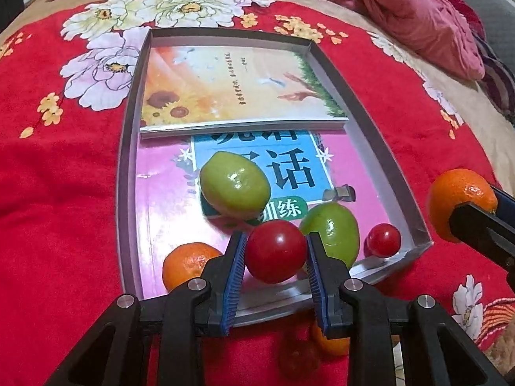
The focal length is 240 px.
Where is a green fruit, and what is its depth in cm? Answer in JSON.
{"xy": [234, 184], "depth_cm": 14.7}
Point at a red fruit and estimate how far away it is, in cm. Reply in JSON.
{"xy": [275, 246], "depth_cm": 10.4}
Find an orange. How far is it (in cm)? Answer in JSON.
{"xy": [185, 262], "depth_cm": 11.5}
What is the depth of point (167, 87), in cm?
20.5
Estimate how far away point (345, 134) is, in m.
0.256
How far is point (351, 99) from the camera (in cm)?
25.8
